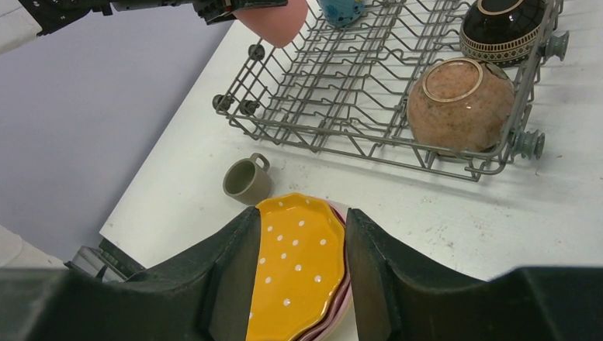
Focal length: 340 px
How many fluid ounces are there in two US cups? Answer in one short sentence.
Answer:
There are 16 US fluid ounces in two US cups.
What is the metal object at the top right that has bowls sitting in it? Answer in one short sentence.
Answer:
It is a wire dish rack.
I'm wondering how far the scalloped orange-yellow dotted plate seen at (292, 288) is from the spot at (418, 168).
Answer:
21.3 centimeters
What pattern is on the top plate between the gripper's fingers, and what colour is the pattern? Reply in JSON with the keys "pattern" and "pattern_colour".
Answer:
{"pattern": "dots", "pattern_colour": "white"}
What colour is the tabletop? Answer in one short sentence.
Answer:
The tabletop is white.
